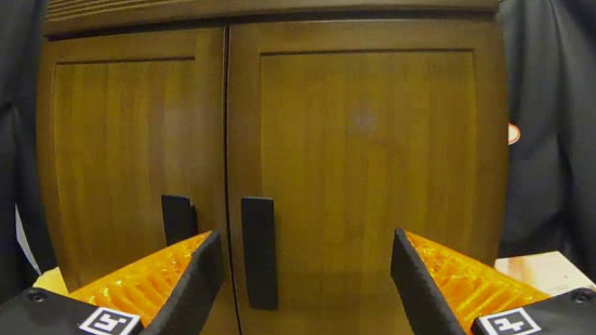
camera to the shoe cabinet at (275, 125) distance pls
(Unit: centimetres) Roughly 32.6 centimetres.
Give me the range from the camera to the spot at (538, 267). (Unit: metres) The camera is 0.619 metres from the spot at (538, 267).
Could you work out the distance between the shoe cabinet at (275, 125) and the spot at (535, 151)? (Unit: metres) roughly 1.027 metres
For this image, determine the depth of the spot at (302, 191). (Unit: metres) Roughly 0.335 metres from the viewpoint.
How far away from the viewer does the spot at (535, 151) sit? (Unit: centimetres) Close to 96.3 centimetres.
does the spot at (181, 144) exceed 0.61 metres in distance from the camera Nope
